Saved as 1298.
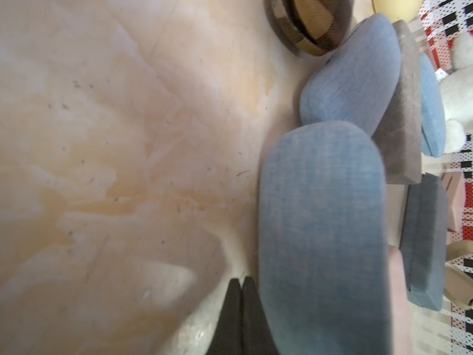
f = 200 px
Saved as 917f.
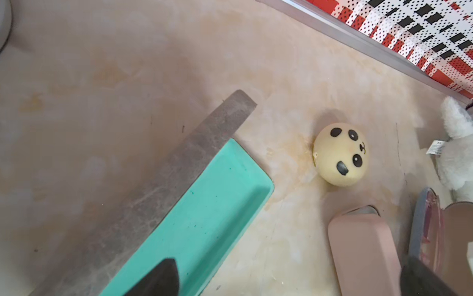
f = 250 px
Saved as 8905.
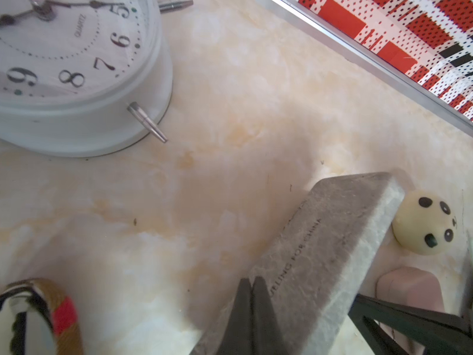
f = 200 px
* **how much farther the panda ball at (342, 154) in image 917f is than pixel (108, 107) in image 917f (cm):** 4
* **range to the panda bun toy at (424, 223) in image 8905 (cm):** 20
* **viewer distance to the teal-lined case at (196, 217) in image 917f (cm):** 22
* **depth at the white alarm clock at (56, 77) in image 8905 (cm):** 10
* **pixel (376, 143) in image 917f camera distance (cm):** 33
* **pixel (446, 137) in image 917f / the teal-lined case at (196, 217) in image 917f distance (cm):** 40
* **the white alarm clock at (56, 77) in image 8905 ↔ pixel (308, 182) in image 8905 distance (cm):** 19
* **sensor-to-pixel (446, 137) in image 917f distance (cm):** 36
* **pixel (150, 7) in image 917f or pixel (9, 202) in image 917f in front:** pixel (9, 202) in image 917f
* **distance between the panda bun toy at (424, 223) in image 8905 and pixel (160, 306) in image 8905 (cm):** 26
